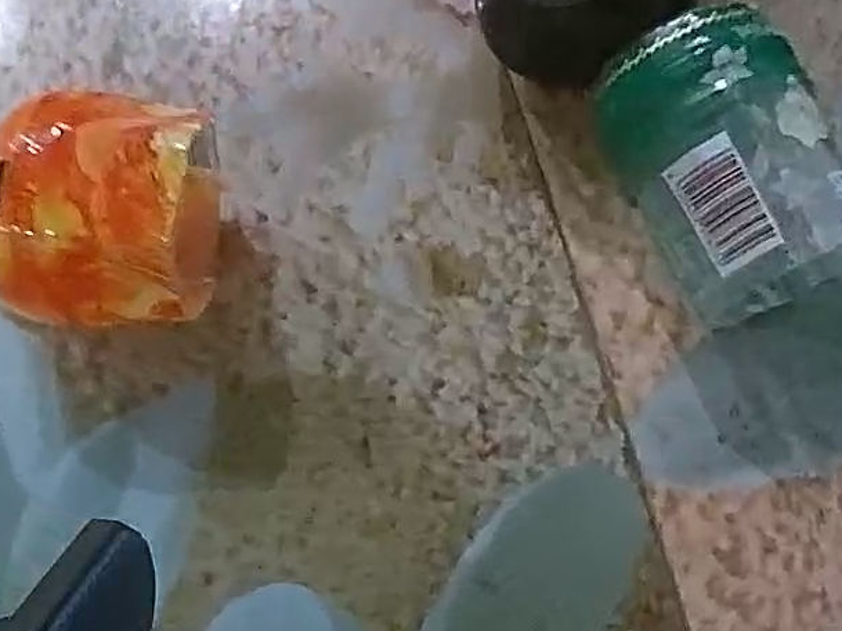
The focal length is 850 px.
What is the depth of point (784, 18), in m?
0.300
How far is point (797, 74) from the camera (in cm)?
22.1
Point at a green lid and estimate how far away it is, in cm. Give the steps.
Position in the image: (658, 94)
Endpoints: (598, 139), (773, 28)
Size in pixels = √((773 − 598)² + (139 − 28)²) = 207 px
Physical size ≈ 5.9 cm
Distance = focal length × physical size ÷ size in pixels = 850 × 5.9 ÷ 207 = 24.2 cm
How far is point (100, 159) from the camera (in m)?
0.188
